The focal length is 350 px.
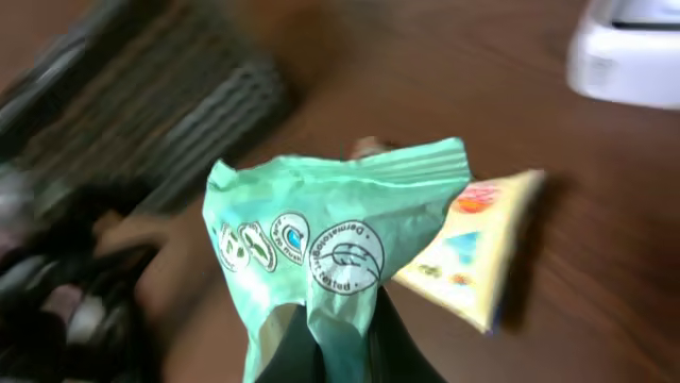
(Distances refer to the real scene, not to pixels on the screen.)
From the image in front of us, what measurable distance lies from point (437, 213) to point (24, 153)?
22.78 inches

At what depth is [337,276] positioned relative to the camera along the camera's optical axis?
0.075 metres

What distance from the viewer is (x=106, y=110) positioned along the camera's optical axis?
0.458 metres

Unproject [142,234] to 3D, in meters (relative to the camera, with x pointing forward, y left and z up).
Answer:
(0.664, 0.376, -0.086)

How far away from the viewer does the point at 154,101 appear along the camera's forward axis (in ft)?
1.557

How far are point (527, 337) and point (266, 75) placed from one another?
1.475 ft

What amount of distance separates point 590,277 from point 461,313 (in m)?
0.101

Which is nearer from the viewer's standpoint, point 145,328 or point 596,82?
point 596,82

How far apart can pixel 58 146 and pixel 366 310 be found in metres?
0.558

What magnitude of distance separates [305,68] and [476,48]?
0.320m

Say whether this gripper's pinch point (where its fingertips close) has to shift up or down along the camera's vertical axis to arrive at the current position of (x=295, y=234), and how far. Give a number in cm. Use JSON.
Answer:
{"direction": "up", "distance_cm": 2.4}

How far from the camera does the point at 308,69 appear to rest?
641mm

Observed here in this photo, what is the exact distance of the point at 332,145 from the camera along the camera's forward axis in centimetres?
49.8

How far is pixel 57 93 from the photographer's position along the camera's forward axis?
420 mm

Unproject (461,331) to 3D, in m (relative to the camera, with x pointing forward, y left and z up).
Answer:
(0.288, -0.105, -0.119)

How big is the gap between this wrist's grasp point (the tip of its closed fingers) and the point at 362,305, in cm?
2.5

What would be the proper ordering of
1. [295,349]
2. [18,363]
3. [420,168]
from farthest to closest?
[18,363]
[420,168]
[295,349]

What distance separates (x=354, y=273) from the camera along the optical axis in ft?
0.246

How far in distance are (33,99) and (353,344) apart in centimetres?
52.9

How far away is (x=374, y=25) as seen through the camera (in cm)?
60.1

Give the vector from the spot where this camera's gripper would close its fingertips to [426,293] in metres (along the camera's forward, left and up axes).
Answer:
(0.211, -0.080, -0.057)

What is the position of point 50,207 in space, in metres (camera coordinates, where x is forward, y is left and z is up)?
(0.342, 0.287, -0.018)

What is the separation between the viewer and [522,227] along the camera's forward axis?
304 millimetres

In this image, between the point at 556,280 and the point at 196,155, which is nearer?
the point at 556,280

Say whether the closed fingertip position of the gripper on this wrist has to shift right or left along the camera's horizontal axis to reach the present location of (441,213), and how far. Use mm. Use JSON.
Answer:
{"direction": "right", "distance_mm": 25}

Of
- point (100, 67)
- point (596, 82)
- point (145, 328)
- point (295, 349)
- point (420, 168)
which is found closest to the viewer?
point (295, 349)
